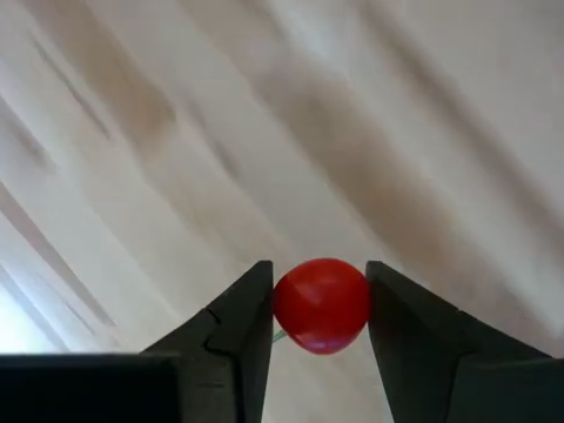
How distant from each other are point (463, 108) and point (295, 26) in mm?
105

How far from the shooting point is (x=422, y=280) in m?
0.217

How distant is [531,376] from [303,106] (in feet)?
0.642

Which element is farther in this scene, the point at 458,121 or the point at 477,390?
the point at 458,121

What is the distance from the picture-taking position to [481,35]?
200 millimetres

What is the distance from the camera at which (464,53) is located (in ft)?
0.662

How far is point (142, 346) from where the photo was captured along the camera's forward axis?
0.257 meters

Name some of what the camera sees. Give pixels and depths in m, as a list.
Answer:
- small red round fruit (322, 307): 0.094 m

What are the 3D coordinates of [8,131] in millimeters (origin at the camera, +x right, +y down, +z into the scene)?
(-186, -55, 262)

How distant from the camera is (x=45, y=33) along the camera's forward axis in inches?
9.85

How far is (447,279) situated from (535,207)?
2.40 inches

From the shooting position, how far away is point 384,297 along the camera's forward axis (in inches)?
3.48

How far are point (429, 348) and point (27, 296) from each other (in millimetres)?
292

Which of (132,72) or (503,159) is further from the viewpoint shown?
(132,72)

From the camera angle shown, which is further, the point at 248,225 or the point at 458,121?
the point at 248,225

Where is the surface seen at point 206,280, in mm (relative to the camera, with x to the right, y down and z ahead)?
(-48, 44, 243)

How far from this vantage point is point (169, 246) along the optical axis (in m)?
0.246

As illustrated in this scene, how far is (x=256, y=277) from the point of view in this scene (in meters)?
0.092
